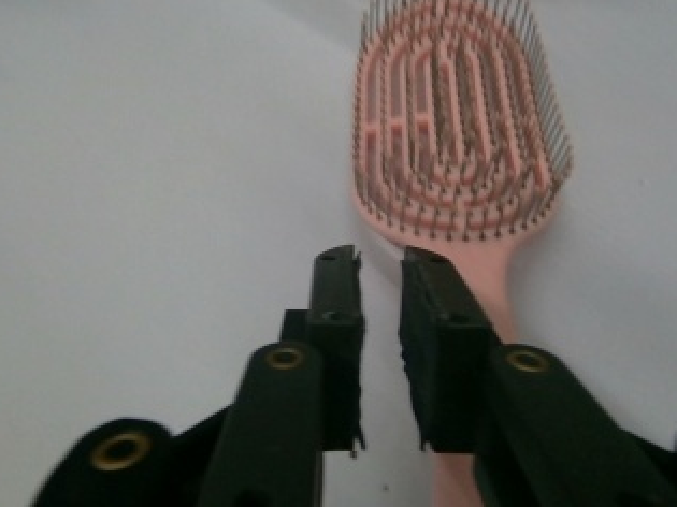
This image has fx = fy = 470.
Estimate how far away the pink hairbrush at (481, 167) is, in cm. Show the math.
Real span ≈ 7.8 cm
Edges: (355, 167), (570, 167)
Span in the image = 570 - 355 = 215 px
Depth = focal length × real span / span in the image = 470 × 7.8 / 215 = 17.1 cm
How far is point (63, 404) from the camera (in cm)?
14.8
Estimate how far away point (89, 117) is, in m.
0.212
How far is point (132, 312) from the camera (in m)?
0.161
